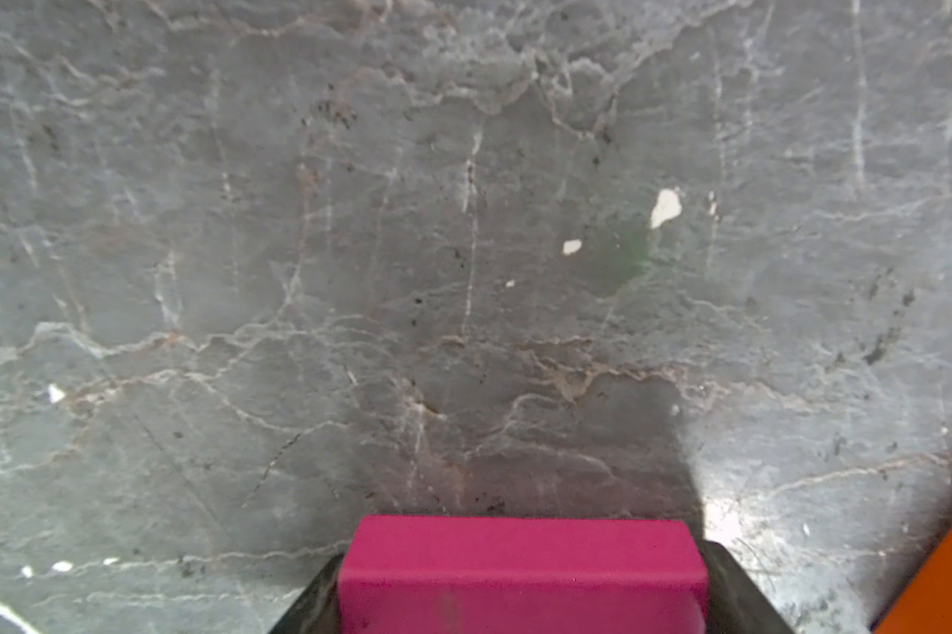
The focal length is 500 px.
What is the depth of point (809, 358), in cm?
8.5
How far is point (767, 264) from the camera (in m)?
0.082
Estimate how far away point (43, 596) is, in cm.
9.6
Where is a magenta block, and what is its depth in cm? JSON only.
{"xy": [504, 618], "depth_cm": 7.8}
